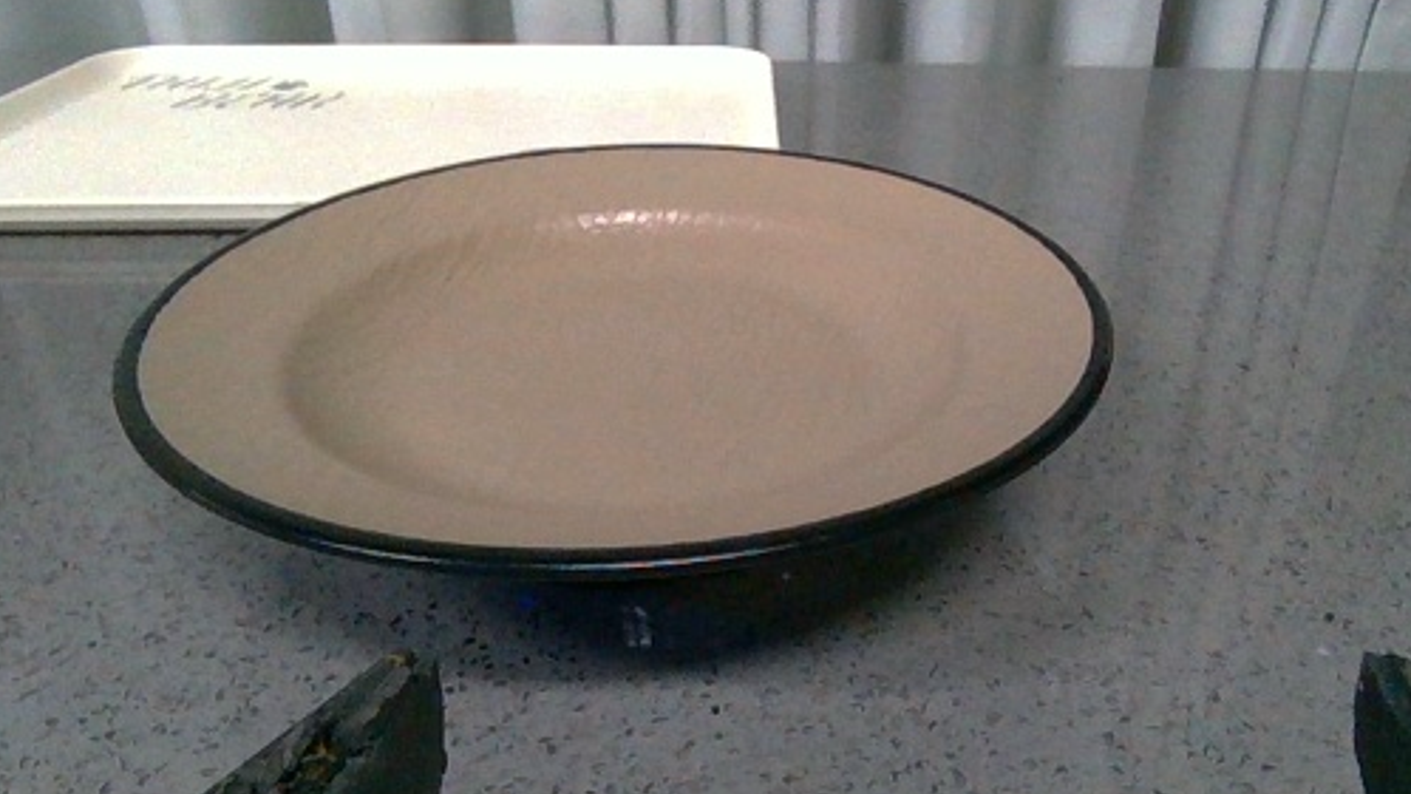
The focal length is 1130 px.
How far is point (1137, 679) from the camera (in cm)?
22.4
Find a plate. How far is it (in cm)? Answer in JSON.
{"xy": [607, 361], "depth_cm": 29.5}
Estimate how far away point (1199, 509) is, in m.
0.28
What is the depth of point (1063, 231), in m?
0.44
